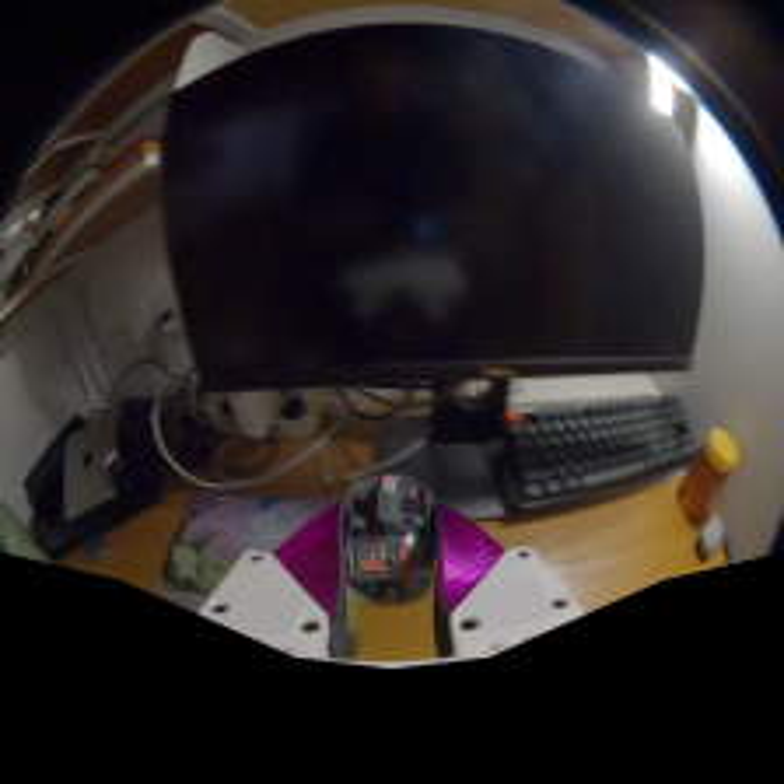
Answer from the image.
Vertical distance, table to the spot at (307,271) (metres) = 0.276
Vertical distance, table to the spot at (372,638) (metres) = 0.000
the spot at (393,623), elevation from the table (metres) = 0.000
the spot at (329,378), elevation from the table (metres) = 0.186
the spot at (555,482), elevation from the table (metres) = 0.053
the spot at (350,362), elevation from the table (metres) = 0.198
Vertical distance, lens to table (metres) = 0.317
